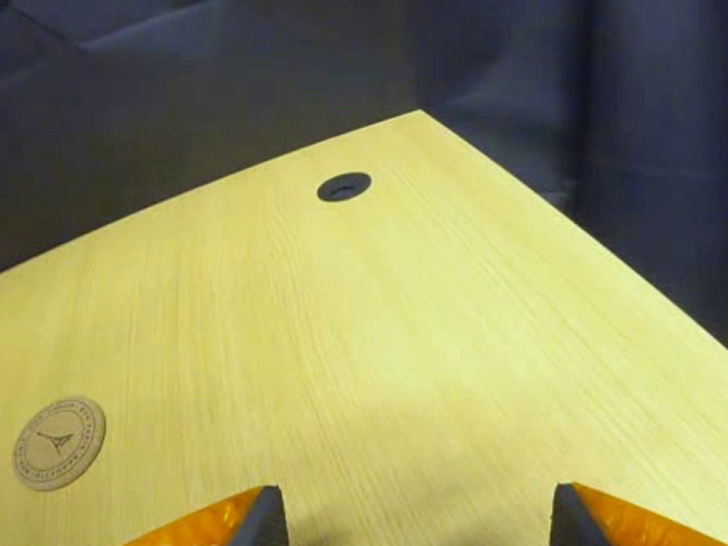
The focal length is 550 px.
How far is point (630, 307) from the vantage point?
0.963 feet

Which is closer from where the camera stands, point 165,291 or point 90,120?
point 165,291

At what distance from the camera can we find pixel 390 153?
1.830 feet

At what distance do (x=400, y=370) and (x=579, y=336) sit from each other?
0.353 ft

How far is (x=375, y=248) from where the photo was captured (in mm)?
420

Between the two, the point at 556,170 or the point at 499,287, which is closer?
the point at 499,287

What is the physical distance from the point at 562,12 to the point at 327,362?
0.51 m

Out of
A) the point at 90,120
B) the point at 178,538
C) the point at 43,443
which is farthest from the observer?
the point at 90,120

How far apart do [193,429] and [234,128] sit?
0.39 m

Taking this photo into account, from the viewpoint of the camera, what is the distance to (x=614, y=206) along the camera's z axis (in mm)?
592

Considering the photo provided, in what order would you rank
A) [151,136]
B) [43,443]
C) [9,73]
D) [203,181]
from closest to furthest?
[43,443] < [9,73] < [151,136] < [203,181]

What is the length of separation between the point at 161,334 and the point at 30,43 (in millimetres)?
347

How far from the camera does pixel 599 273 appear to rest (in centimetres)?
32.6

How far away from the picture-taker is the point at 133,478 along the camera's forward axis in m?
0.28

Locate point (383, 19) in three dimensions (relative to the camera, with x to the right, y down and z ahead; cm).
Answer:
(1.7, -31.2, 51.8)

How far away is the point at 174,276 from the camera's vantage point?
46.6cm

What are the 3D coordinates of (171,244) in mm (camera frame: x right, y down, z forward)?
(-196, -32, 517)

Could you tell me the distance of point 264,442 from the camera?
289 millimetres

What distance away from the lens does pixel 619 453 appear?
220 millimetres

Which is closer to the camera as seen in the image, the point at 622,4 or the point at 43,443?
the point at 43,443

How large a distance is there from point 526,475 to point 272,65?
19.65 inches

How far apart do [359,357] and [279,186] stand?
0.981 ft

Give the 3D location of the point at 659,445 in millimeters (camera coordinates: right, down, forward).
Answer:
(140, 95, 215)
